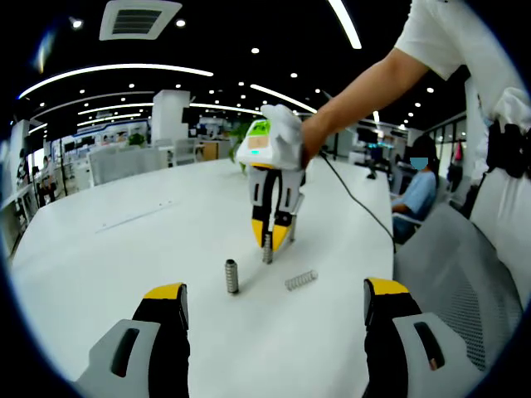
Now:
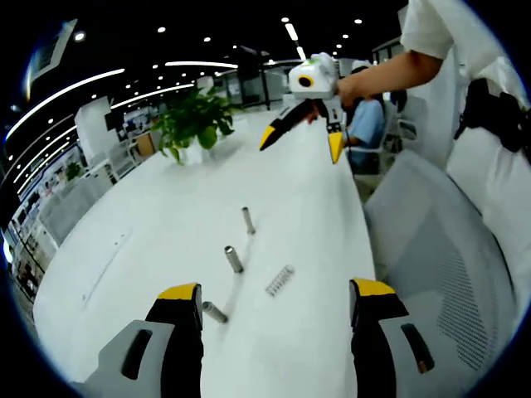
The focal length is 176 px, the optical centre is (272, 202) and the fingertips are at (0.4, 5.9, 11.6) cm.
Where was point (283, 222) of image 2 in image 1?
[321, 241]
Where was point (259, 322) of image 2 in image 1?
[272, 312]
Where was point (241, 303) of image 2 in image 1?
[259, 288]
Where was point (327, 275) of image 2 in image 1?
[348, 288]
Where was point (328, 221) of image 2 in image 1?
[360, 252]
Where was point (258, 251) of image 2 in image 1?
[291, 253]
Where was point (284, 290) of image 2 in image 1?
[303, 290]
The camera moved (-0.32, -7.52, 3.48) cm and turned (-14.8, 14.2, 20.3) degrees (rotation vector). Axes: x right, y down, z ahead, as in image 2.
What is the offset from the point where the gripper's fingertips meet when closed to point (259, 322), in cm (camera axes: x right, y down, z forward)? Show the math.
Same point in image 1: (272, 312)
Lens distortion: too large to triangulate
Estimated depth ≈ 19.4 cm
Right of the camera ≈ -1.8 cm
Down from the camera ≈ 16.0 cm
From the fingertips = (right, down, depth) − fingertips = (-1.8, 16.0, 19.4) − (0.4, 5.9, 11.6) = (-2.2, 10.1, 7.8) cm
Between the fingers? no
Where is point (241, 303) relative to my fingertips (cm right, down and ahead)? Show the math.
Same point in image 1: (259, 288)
Lens distortion: too large to triangulate
Estimated depth ≈ 21.9 cm
Right of the camera ≈ -4.5 cm
Down from the camera ≈ 14.5 cm
From the fingertips = (right, down, depth) − fingertips = (-4.5, 14.5, 21.9) − (0.4, 5.9, 11.6) = (-4.9, 8.6, 10.3) cm
Between the fingers? no
